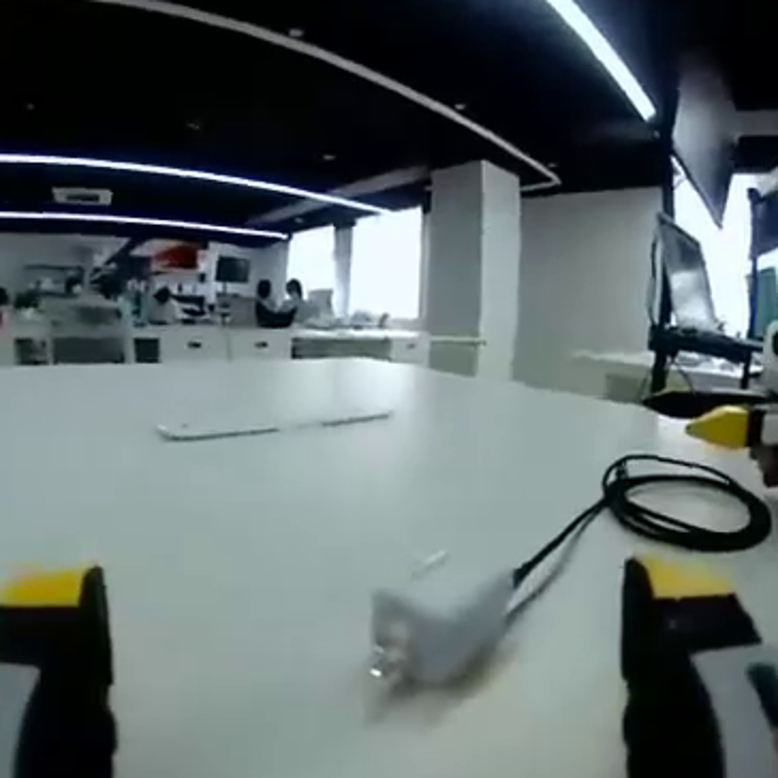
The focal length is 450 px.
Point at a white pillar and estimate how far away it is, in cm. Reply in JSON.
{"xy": [475, 197], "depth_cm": 429.5}
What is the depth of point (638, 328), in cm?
404.6
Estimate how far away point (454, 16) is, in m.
2.155
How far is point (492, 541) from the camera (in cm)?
25.0
